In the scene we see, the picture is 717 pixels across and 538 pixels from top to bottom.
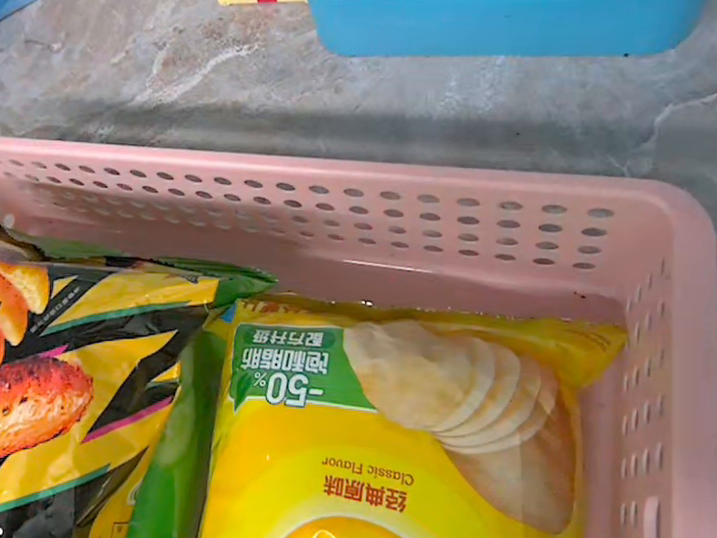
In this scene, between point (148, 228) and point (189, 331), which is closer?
point (189, 331)

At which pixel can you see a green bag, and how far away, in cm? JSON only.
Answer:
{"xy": [152, 530], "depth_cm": 26.4}

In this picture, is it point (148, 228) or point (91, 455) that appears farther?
point (148, 228)

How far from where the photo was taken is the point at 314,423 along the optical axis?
0.861ft

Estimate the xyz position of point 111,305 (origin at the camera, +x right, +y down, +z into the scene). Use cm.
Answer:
(-8.4, 1.2, 22.5)

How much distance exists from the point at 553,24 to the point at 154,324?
23.8 cm

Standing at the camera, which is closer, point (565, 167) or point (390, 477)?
point (390, 477)

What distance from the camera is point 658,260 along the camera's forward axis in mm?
282

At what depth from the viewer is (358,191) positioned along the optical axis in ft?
0.98

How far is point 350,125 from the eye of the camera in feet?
1.24

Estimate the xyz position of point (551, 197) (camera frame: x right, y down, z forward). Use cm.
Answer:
(6.5, -2.5, 27.8)

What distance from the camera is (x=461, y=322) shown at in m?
0.30

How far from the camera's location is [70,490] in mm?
217

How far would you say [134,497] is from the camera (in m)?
0.25

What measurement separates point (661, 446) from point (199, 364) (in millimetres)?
158

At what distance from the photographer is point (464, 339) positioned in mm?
289

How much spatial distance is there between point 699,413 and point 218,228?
0.680 feet
